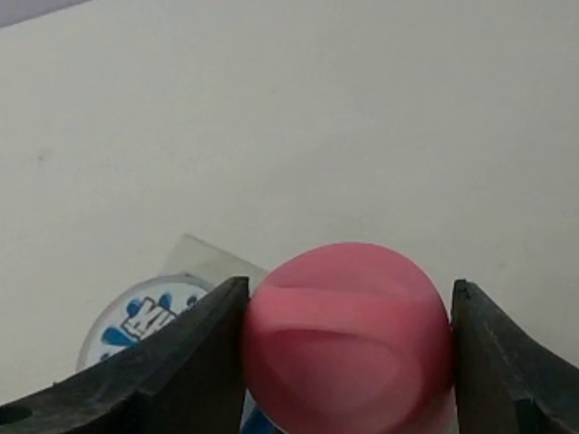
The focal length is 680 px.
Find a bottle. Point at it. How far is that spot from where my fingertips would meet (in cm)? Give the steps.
Where the fingertips would meet: pixel (350, 297), depth ~ 14.9 cm
Bottle: pixel (348, 337), depth ~ 12.0 cm
Ahead = object depth - fingertip depth = 12.0 - 14.9 = -2.9 cm
Right of the fingertips ~ 0.1 cm
Down from the fingertips ~ 0.3 cm
Total distance = sqrt(ahead**2 + right**2 + down**2) = sqrt((-2.9)**2 + 0.1**2 + 0.3**2) = 2.9 cm
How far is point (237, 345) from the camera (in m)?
0.13
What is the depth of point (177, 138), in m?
0.48
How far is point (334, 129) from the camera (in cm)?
45.6
